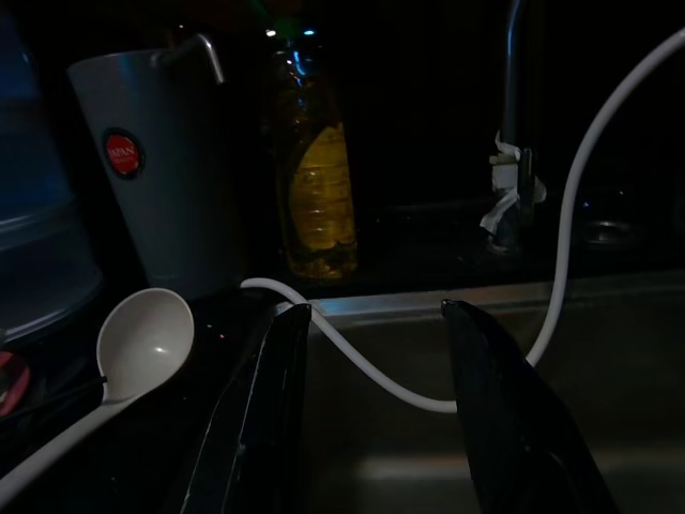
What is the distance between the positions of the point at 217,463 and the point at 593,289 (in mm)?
427

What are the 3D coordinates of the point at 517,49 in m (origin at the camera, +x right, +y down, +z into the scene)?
(0.154, -0.176, 0.387)

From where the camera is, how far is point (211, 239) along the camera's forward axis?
425 millimetres

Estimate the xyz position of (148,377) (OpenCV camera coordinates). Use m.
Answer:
(-0.138, 0.091, 0.298)

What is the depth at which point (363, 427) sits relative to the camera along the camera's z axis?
0.44 metres

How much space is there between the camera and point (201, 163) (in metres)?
0.41

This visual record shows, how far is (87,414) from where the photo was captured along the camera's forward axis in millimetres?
276

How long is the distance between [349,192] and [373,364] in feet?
0.58

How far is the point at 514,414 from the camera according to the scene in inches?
2.72

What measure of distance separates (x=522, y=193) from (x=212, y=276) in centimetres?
30.9

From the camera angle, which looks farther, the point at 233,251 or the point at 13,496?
the point at 233,251

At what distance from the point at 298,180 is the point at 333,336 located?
6.51 inches

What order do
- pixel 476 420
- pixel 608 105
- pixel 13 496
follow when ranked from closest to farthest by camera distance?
pixel 476 420 < pixel 13 496 < pixel 608 105

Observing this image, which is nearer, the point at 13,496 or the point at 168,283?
the point at 13,496

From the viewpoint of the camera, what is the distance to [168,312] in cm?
31.9

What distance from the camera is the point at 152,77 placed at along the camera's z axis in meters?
0.37

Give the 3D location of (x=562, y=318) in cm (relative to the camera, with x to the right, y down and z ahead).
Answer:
(20.5, 6.8, 40.6)

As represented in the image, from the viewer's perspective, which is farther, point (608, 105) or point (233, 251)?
point (233, 251)

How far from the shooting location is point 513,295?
0.42 metres

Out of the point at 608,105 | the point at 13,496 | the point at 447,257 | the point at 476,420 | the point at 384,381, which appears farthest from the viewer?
the point at 447,257

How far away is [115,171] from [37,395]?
0.20 metres

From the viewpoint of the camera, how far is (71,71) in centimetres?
37.9
